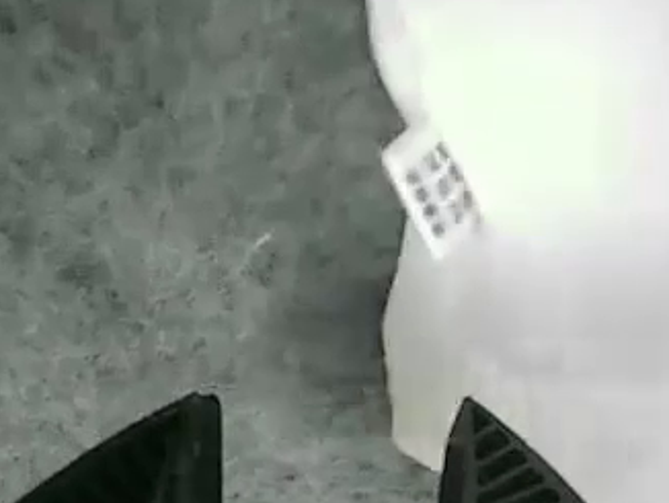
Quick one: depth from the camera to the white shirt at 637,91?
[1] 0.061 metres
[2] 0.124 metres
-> 2
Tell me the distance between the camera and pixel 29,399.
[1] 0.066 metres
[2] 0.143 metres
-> 2
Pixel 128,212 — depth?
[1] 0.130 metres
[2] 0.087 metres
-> 1
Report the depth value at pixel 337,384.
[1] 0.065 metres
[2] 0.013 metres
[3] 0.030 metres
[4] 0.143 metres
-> 4
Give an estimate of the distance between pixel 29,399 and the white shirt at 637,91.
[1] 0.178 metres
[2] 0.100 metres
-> 2
